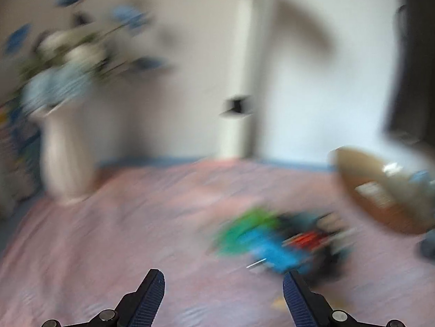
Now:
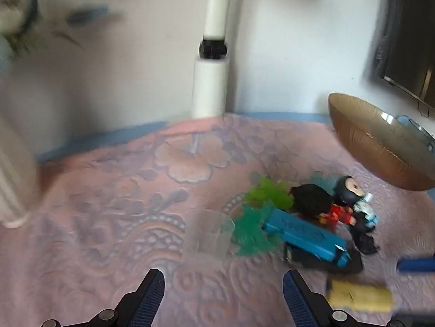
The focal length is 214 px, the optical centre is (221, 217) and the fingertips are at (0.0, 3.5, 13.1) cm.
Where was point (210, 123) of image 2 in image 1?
[230, 163]
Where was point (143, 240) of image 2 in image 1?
[159, 241]
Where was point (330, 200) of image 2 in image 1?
[306, 227]
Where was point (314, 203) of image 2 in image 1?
[291, 228]
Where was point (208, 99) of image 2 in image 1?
[230, 144]
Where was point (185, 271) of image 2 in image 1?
[192, 274]
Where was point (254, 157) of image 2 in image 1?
[257, 193]
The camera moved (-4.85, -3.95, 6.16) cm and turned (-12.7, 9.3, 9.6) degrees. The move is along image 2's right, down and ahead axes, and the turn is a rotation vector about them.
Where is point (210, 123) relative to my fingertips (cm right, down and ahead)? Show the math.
In image 1: (230, 163)
Lens distortion: small
Corrected for the turn = (230, 163) rotated by (12.7, -9.3, -9.6) degrees = (180, 110)
Shift in x = 180 − 210 = -30 px
Pixels from centre = 180 − 221 = -41 px
Depth = (focal length × move right − pixels from centre × move ahead) ÷ shift = (214 × (-4.85) − (-41) × 6.16) ÷ (-30) = (-1037.9 − (-252.56)) ÷ (-30) = -785.34 ÷ (-30) = 26.2 cm
Right of the camera ≈ -1.4 cm
Down from the camera ≈ -12.3 cm
Offset = (right, down, depth) − fingertips = (-1.4, -12.3, 26.2) − (0.0, 3.5, 13.1) = (-1.4, -15.8, 13.1) cm
Would the fingertips close on that exact spot? no
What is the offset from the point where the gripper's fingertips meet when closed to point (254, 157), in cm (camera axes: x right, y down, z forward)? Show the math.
In image 1: (257, 193)
Lens distortion: small
Corrected for the turn = (257, 193) rotated by (12.7, -9.3, -9.6) degrees = (214, 141)
Shift in x = 214 − 254 = -40 px
Pixels from centre = 214 − 221 = -7 px
Depth = (focal length × move right − pixels from centre × move ahead) ÷ shift = (214 × (-4.85) − (-7) × 6.16) ÷ (-40) = (-1037.9 − (-43.12)) ÷ (-40) = -994.78 ÷ (-40) = 24.9 cm
Right of the camera = (x − centre x) × depth ÷ focal length = (254 − 221) × 24.9 ÷ 214 = 3.8 cm
Down from the camera = (y − centre y) × depth ÷ focal length = (157 − 217) × 24.9 ÷ 214 = -7.0 cm
Offset = (right, down, depth) − fingertips = (3.8, -7.0, 24.9) − (0.0, 3.5, 13.1) = (3.8, -10.5, 11.8) cm
Would the fingertips close on that exact spot? no
